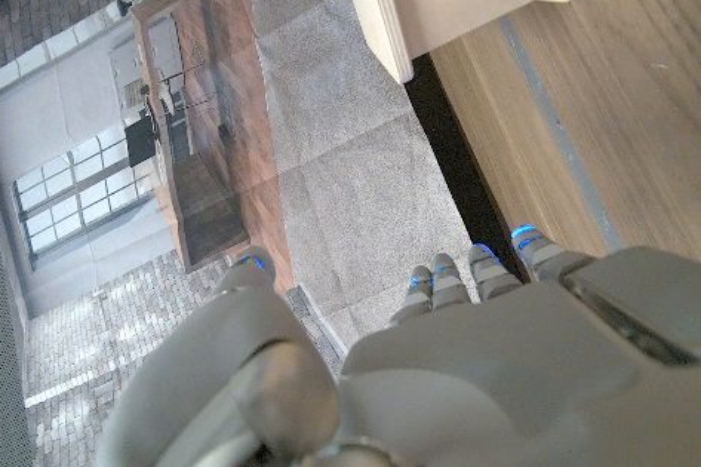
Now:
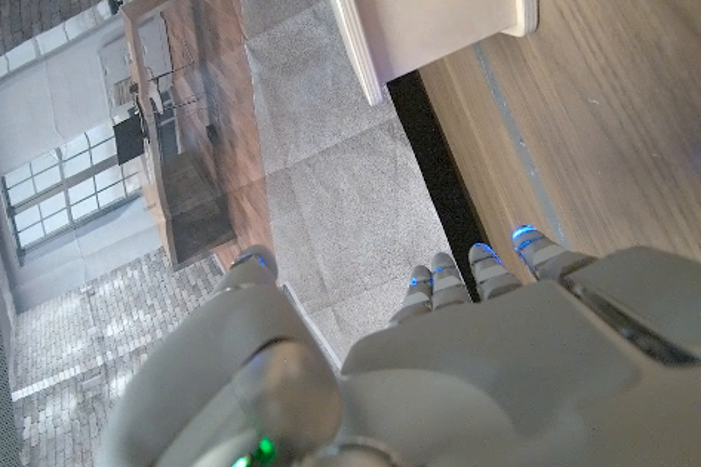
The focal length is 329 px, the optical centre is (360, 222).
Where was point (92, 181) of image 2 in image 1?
[104, 184]
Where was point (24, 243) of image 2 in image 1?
[36, 248]
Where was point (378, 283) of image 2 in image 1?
[396, 283]
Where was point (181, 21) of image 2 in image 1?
[191, 21]
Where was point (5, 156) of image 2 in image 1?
[17, 161]
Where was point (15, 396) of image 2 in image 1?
[28, 403]
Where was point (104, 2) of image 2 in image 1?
[113, 4]
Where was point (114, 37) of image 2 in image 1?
[124, 39]
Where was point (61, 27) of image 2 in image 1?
[70, 30]
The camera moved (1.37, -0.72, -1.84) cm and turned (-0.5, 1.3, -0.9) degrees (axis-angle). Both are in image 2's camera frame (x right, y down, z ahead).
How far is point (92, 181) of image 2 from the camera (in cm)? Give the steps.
Match in image 1: (104, 184)
Lens distortion: small
Without the rotation = (104, 184) rotated by (0.5, -1.3, 0.9) degrees = (92, 176)
Shift in y = 176 - 181 = -5 px, too small to triangulate
Depth ≈ 60.4 cm
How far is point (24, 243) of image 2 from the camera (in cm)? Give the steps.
Match in image 1: (36, 248)
Lens distortion: small
Without the rotation = (36, 248) rotated by (0.5, -1.3, 0.9) degrees = (21, 240)
Shift in x = 21 - 24 = -3 px, too small to triangulate
Depth ≈ 61.3 cm
